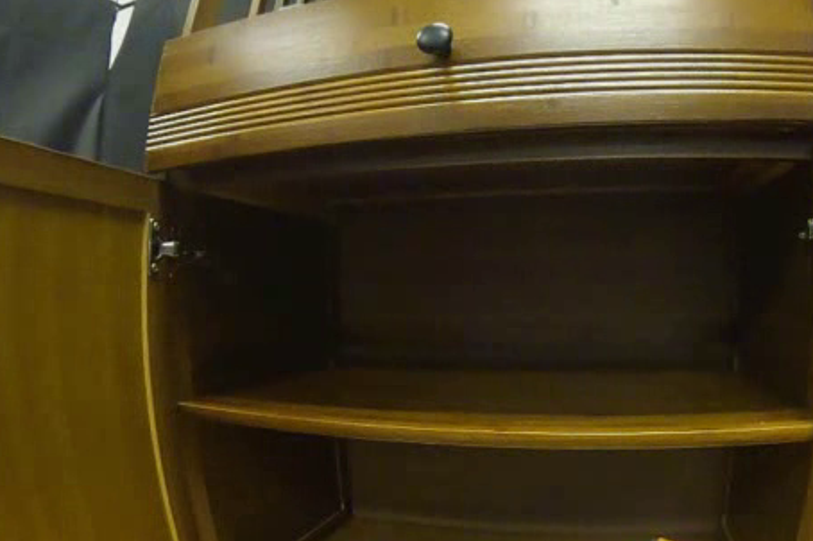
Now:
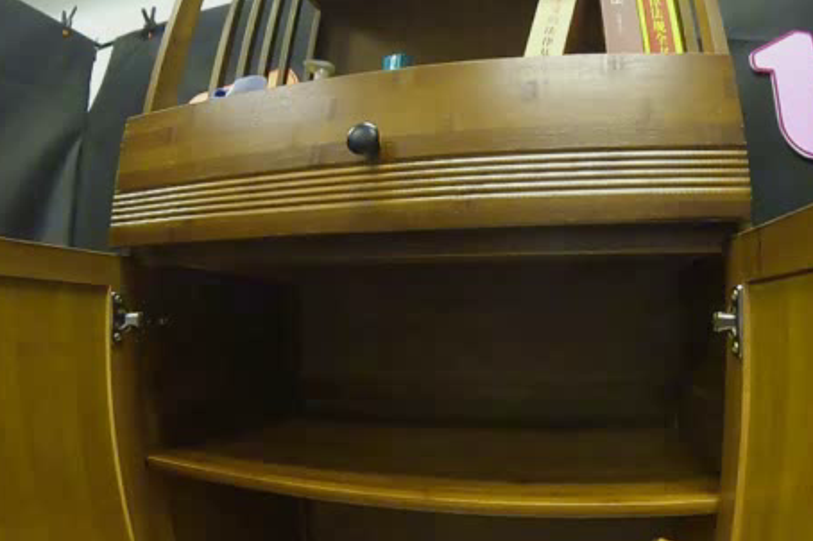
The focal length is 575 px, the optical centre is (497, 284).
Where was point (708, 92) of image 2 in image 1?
[787, 2]
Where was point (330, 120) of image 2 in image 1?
[392, 26]
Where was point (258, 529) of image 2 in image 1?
[296, 488]
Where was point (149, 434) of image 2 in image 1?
[183, 381]
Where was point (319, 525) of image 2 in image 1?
[358, 486]
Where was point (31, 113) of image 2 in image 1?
[51, 71]
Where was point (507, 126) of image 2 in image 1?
[584, 27]
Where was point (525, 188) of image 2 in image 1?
[611, 88]
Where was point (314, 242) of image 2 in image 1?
[377, 151]
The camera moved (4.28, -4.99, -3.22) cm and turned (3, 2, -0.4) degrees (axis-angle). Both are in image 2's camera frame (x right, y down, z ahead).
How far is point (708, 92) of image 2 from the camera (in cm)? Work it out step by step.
Same point in image 1: (787, 2)
Lens distortion: too large to triangulate
Depth ≈ 37.7 cm
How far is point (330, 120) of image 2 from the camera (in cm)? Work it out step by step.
Same point in image 1: (392, 26)
Lens distortion: too large to triangulate
Depth ≈ 42.1 cm
